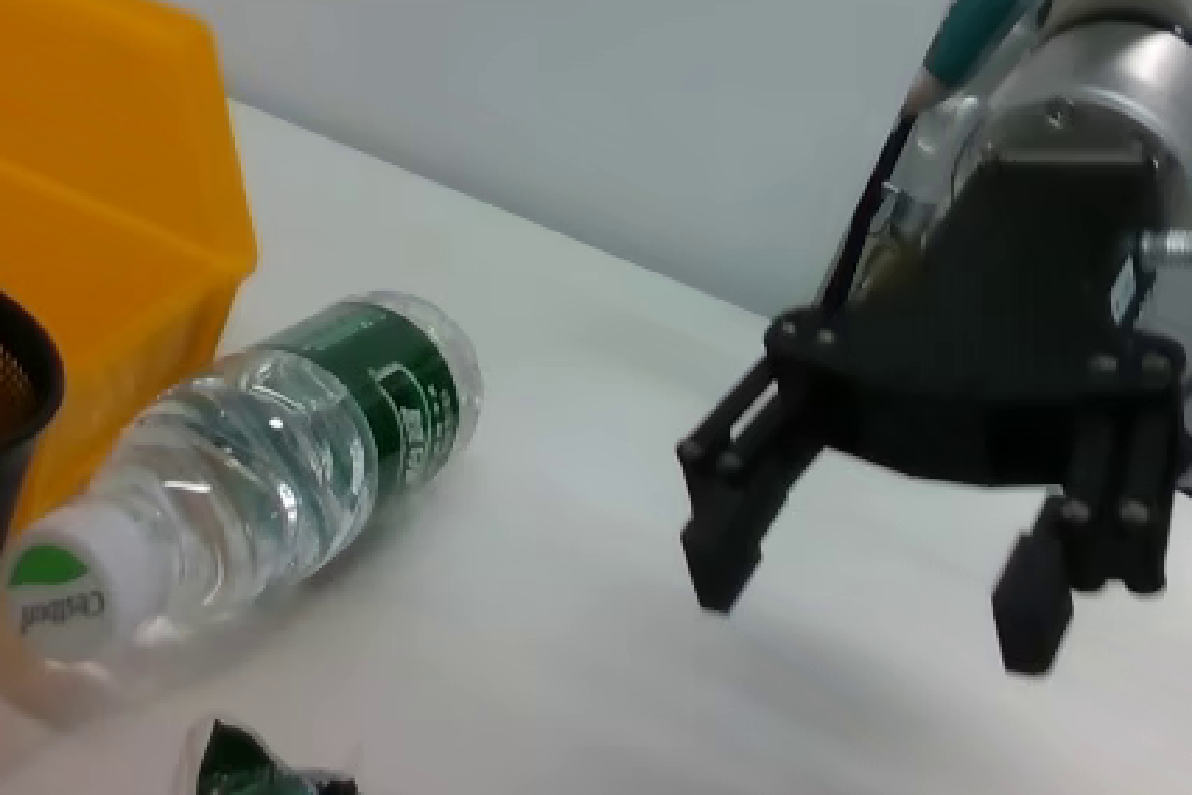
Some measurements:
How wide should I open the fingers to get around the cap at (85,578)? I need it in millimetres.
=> The width across the cap at (85,578) works out to 35mm.
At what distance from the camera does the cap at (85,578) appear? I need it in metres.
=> The cap at (85,578) appears at a camera distance of 0.362m.
